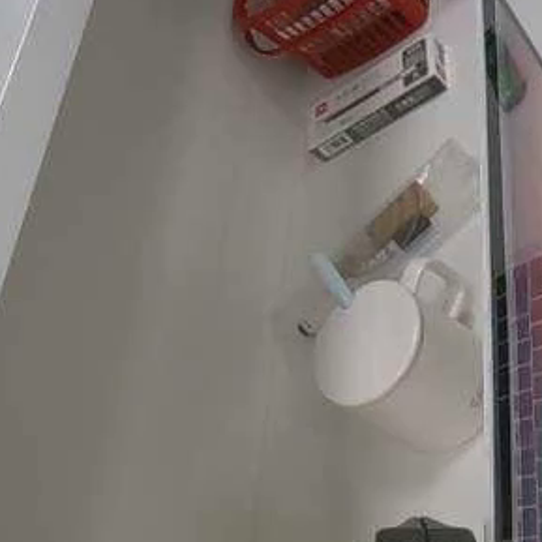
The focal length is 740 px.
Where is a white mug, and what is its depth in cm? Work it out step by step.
Location: (396, 351)
Opposite edges: (398, 282), (398, 437)
Size in the image = 437 - 282 = 155 px
True size ≈ 9.5 cm
Distance = focal length * true size / size in the image = 740 * 9.5 / 155 = 45.4 cm
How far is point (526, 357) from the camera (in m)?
0.258
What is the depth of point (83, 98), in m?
0.545
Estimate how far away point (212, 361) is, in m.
0.589
